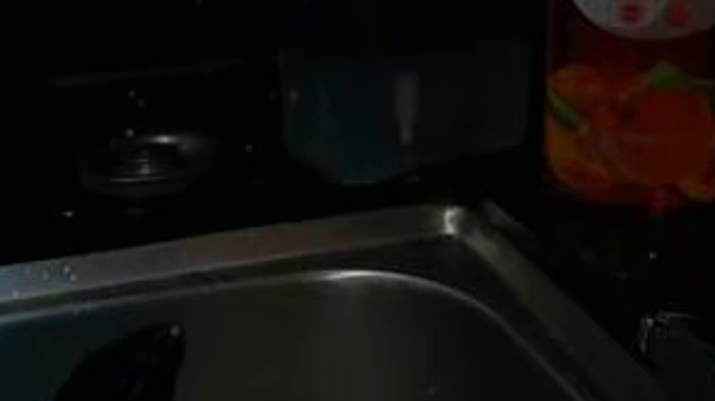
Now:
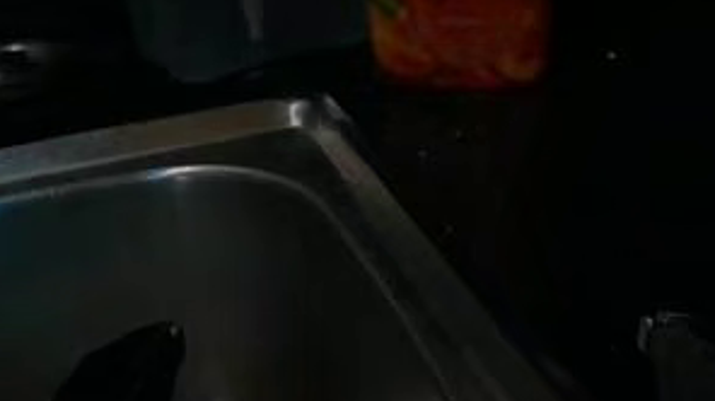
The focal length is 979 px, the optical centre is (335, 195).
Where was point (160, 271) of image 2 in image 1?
[308, 377]
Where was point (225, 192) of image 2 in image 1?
[382, 298]
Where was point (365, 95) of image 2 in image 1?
[533, 207]
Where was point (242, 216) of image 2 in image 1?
[402, 324]
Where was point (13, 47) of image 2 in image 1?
[162, 138]
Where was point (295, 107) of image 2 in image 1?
[451, 214]
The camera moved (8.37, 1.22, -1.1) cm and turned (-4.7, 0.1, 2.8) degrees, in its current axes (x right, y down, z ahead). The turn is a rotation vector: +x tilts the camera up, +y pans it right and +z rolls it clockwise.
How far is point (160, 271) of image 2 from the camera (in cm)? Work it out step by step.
Same point in image 1: (308, 377)
Lens distortion: small
Without the rotation = (308, 377) rotated by (4.7, -0.1, -2.8) degrees = (313, 296)
Disparity in x = 313 − 160 = 153 px
Pixels from centre = 313 − 335 = -22 px
Depth = (focal length × move right − pixels from centre × move ahead) ÷ disparity = (979 × 8.37 − (-22) × (-1.1)) ÷ 153 = (8194.23 − 24.2) ÷ 153 = 8170.03 ÷ 153 = 53.4 cm
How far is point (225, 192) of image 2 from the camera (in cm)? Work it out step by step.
Same point in image 1: (382, 298)
Lens distortion: small
Without the rotation = (382, 298) rotated by (4.7, -0.1, -2.8) degrees = (383, 215)
Disparity in x = 383 − 225 = 158 px
Pixels from centre = 383 − 335 = 48 px
Depth = (focal length × move right − pixels from centre × move ahead) ÷ disparity = (979 × 8.37 − 48 × (-1.1)) ÷ 158 = (8194.23 − (-52.8)) ÷ 158 = 8247.03 ÷ 158 = 52.2 cm
